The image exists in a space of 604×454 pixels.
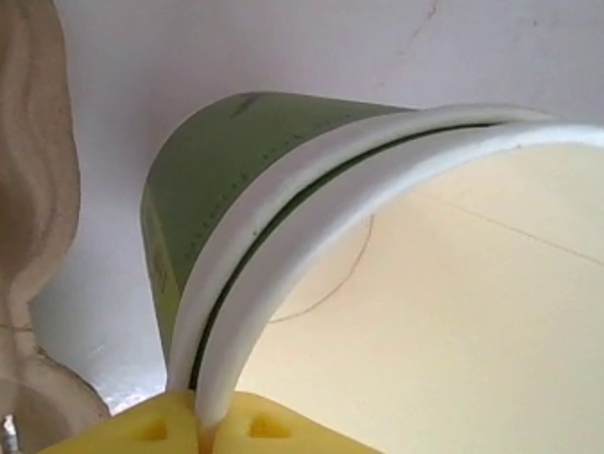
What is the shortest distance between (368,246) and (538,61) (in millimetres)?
133

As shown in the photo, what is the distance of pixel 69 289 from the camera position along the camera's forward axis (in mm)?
221

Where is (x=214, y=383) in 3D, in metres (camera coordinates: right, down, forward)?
(-0.011, 0.018, 0.084)

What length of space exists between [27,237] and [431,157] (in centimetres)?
12.0

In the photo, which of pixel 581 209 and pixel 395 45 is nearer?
pixel 581 209

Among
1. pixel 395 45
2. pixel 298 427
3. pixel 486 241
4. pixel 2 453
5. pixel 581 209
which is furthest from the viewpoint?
pixel 395 45

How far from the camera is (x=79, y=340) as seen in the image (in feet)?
0.743

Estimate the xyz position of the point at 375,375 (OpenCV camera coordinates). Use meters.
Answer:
(0.016, 0.033, 0.165)

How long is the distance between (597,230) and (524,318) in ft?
0.094

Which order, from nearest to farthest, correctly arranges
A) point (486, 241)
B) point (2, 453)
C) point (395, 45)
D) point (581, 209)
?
point (581, 209), point (486, 241), point (2, 453), point (395, 45)

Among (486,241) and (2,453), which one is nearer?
(486,241)

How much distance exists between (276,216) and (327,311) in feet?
0.296

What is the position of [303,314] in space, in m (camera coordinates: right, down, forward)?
(0.000, 0.022, 0.180)

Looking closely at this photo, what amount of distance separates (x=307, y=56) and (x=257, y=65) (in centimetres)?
1.8

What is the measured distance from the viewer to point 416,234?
170 millimetres

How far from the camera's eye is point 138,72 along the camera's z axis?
8.40 inches

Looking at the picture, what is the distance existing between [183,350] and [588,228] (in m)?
0.073

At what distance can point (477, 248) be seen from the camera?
0.155m

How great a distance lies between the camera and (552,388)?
0.466ft

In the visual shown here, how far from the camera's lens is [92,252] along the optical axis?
8.70 inches

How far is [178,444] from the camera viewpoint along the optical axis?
0.077 metres

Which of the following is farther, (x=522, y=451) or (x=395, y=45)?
(x=395, y=45)

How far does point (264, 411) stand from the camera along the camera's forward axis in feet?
0.282
